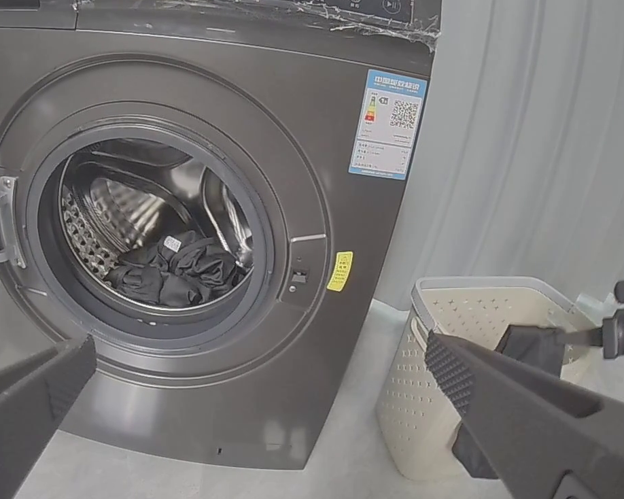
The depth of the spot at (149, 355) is 47.9 cm.
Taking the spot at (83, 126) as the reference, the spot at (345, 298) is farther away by 14.0 cm.
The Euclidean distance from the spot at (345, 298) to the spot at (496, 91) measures 82.7 cm.
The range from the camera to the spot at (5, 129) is 30.3 cm.
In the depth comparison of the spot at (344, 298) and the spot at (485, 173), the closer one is the spot at (344, 298).
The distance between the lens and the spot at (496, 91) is 90.0 cm.
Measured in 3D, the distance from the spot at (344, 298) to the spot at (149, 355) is 28.6 cm.
